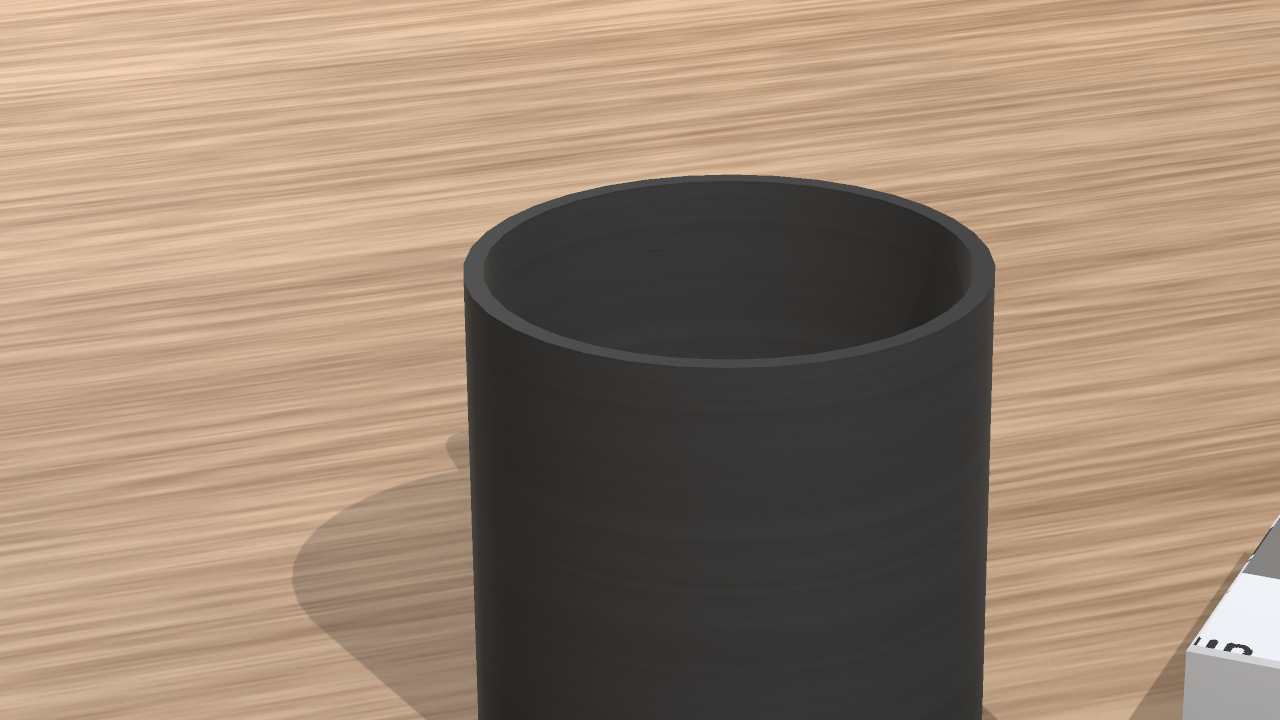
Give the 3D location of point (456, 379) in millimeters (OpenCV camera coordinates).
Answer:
(-36, 4, 684)

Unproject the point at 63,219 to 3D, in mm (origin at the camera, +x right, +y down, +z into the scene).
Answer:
(-126, -31, 769)

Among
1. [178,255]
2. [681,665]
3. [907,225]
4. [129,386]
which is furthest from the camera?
[178,255]

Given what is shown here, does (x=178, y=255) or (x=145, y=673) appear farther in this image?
(x=178, y=255)

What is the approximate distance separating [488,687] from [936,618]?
0.230 feet

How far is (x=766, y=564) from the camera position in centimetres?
50.0

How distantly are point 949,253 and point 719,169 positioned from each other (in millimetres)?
259

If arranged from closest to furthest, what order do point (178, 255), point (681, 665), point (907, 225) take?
point (681, 665)
point (907, 225)
point (178, 255)

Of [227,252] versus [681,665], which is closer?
[681,665]

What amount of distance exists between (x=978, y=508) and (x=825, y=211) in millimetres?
60

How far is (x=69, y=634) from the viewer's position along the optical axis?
0.586 metres

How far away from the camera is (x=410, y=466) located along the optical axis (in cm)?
64.7

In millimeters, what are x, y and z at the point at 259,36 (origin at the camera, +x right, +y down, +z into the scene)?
(-96, -82, 890)

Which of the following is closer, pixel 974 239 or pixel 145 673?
pixel 974 239

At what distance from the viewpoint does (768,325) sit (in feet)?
1.860

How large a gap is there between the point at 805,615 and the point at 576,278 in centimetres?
7.9

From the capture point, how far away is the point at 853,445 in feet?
1.629

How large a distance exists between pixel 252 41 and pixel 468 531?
295 mm

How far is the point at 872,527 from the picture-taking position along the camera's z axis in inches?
19.81

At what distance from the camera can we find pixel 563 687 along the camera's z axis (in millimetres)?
517

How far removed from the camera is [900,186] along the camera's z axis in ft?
2.567

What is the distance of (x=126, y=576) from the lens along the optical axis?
0.606m

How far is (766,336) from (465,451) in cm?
10.2
